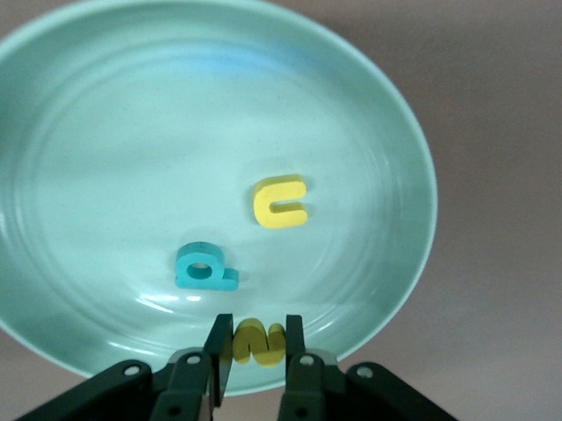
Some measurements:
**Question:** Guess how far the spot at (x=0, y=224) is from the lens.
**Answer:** 13.8 cm.

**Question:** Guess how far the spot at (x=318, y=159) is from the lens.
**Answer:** 15.0 cm.

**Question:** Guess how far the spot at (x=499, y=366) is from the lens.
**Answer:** 25.9 cm.

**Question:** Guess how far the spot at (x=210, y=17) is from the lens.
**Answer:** 10.9 cm.

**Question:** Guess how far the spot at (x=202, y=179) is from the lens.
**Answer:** 15.0 cm.

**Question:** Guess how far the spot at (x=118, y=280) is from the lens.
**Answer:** 17.1 cm.

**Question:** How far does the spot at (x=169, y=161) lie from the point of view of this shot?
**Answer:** 14.4 cm.

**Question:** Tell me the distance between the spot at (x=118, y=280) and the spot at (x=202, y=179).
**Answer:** 7.2 cm.

